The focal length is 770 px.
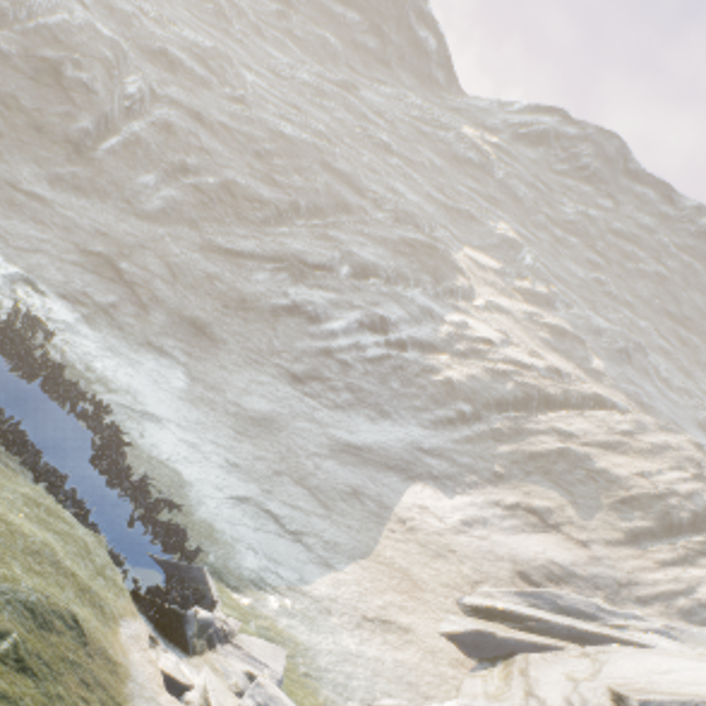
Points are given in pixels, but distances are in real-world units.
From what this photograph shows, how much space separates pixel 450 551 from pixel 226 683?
14.3m

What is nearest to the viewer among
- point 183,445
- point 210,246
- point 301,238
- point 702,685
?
point 702,685

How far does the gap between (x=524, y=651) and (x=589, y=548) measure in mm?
10676

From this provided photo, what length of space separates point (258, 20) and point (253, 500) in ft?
253

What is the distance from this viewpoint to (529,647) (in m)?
19.5

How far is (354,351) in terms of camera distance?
3470 cm

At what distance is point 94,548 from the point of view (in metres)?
10.8

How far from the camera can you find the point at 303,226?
44.2 meters

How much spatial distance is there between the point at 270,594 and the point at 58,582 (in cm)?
756

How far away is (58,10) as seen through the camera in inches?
1656

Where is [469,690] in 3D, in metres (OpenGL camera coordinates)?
(2.69, -7.73, -16.76)

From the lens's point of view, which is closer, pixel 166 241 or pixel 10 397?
pixel 10 397

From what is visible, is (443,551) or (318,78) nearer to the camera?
(443,551)

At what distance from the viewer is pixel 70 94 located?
120ft

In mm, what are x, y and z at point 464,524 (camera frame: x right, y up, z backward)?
(3925, -6163, -26943)

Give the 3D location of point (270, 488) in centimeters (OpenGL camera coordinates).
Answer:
(-242, -401, -2193)

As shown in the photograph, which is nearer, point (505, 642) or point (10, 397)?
point (10, 397)

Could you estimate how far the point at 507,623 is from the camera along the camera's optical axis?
20.9 m

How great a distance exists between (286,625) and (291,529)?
17.0ft

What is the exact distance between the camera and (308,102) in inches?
2750

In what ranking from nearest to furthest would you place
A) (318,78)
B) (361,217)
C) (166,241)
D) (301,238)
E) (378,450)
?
1. (378,450)
2. (166,241)
3. (301,238)
4. (361,217)
5. (318,78)

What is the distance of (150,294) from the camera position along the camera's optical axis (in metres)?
28.8

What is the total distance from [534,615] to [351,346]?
16.4 meters
